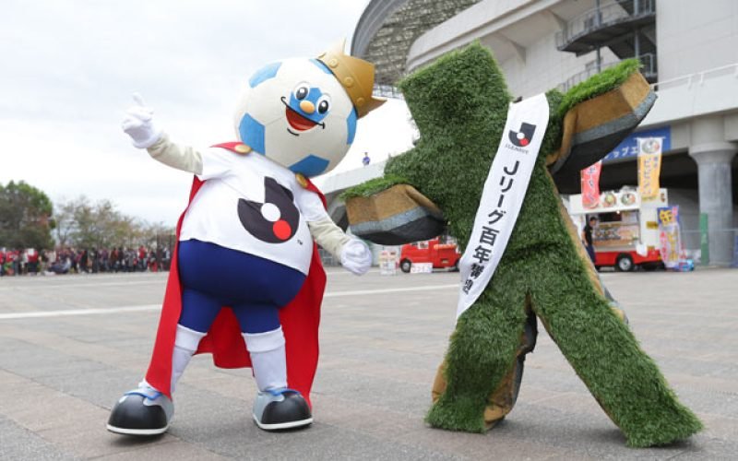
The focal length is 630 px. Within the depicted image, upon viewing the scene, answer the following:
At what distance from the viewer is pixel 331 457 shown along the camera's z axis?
272cm

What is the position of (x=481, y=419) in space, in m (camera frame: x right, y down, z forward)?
(0.55, 0.92, 3.07)

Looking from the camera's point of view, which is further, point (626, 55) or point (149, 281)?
point (626, 55)

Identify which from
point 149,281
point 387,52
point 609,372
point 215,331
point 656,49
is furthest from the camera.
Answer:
point 387,52

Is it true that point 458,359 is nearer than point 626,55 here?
Yes

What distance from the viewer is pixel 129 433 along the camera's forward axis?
2.96 meters

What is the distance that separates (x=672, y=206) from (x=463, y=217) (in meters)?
18.2

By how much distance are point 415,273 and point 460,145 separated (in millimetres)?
20846

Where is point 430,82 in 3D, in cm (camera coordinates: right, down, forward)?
(31, -75, 319)

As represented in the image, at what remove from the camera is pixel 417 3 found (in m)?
39.3

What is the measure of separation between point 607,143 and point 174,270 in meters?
2.23

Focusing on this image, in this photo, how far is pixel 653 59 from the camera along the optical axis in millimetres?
25484

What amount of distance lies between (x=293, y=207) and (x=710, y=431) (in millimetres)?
2333

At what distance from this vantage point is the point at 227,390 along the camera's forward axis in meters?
4.22

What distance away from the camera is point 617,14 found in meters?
26.7

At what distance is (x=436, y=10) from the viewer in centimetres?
4053

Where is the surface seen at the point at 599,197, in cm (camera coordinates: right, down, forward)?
(702, -100, 1922)

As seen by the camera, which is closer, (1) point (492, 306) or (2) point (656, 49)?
(1) point (492, 306)

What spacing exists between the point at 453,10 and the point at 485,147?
40.5m

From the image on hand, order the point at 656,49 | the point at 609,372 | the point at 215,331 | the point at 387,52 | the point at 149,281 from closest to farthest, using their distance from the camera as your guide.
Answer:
the point at 609,372 → the point at 215,331 → the point at 149,281 → the point at 656,49 → the point at 387,52

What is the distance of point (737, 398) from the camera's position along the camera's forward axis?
367cm

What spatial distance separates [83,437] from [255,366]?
889 mm

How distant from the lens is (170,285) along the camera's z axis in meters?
3.25
